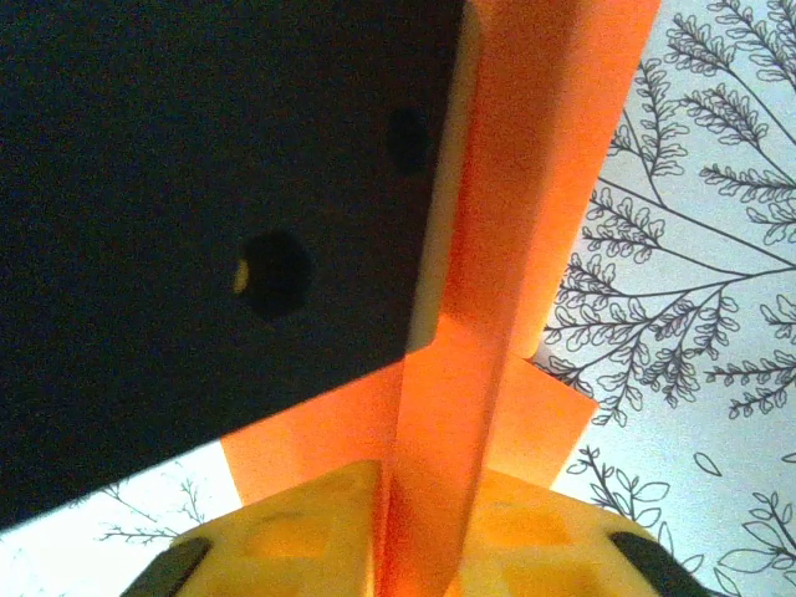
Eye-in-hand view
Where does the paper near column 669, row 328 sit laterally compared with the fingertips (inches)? It comes to 2.1 inches to the right.
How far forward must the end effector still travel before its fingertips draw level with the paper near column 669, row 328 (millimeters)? 15 millimeters.
